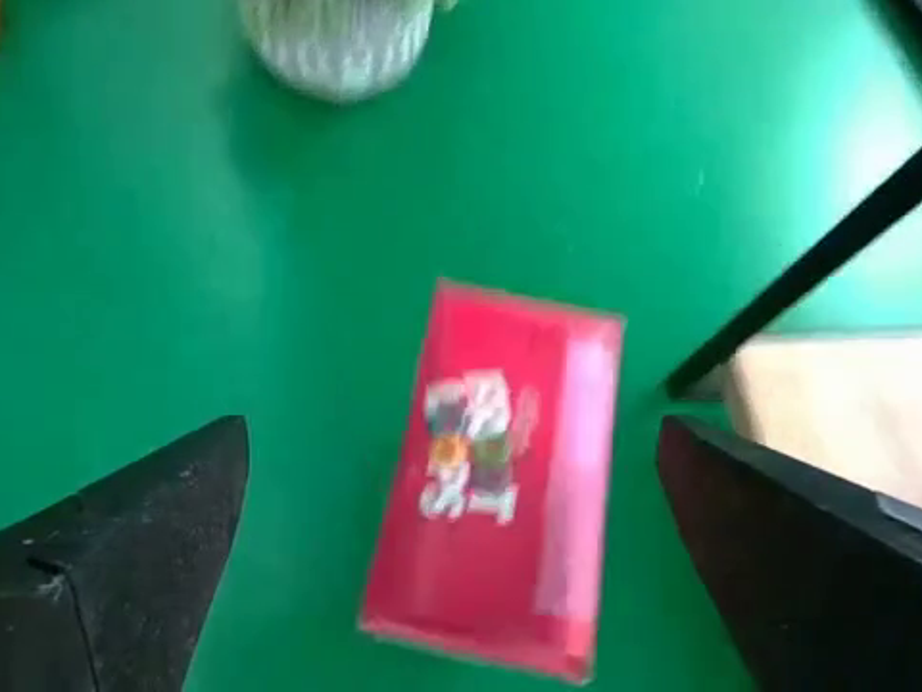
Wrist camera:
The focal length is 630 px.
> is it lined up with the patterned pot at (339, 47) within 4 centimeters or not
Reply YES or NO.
NO
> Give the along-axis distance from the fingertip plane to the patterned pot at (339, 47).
About 0.205 meters.
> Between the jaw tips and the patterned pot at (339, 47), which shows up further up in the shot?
The patterned pot at (339, 47).
